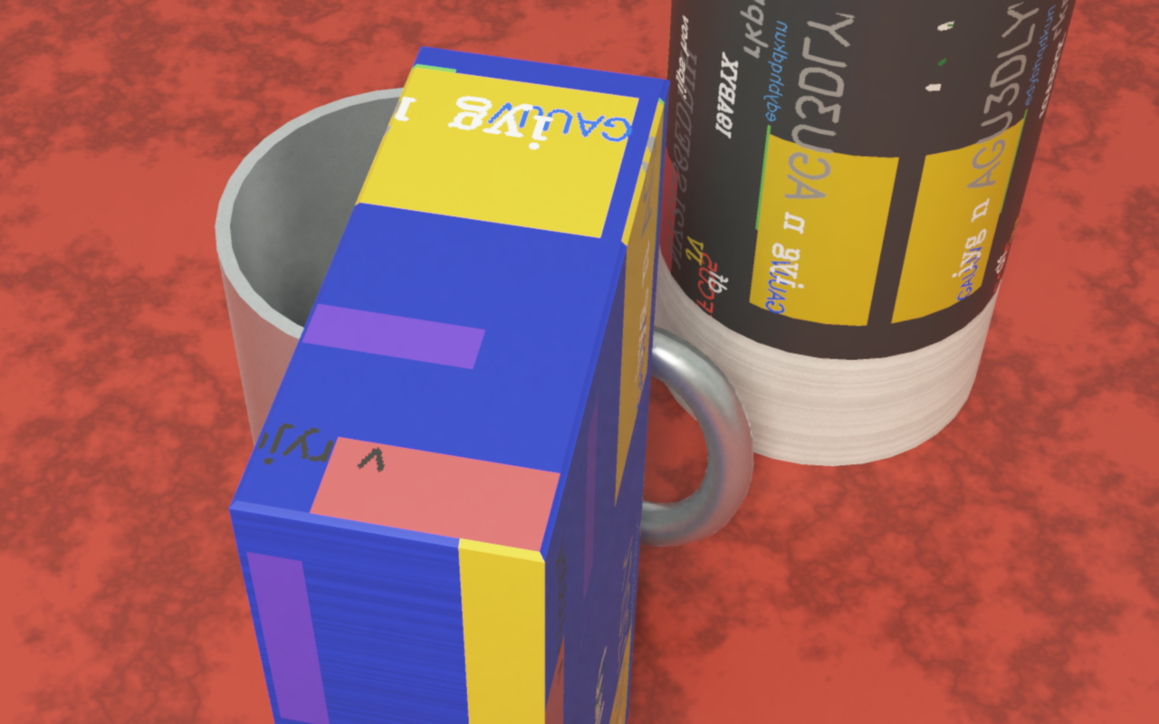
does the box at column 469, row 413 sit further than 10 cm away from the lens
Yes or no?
Yes.
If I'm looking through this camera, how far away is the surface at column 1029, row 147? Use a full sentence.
The surface at column 1029, row 147 sits 40.4 cm from the camera.
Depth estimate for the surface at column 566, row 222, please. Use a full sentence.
The range from the camera to the surface at column 566, row 222 is 25.0 cm.
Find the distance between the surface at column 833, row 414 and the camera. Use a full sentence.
The surface at column 833, row 414 lies at roughly 44.3 cm from the camera.
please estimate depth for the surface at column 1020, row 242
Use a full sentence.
Measured from the camera, the surface at column 1020, row 242 is 51.3 cm away.
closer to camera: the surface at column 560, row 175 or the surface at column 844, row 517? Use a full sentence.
Comparing the surface at column 560, row 175 with the surface at column 844, row 517, the nearer to the camera is the surface at column 560, row 175.
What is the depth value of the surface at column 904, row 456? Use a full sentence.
Looking through the camera, the surface at column 904, row 456 is about 46.0 cm away.
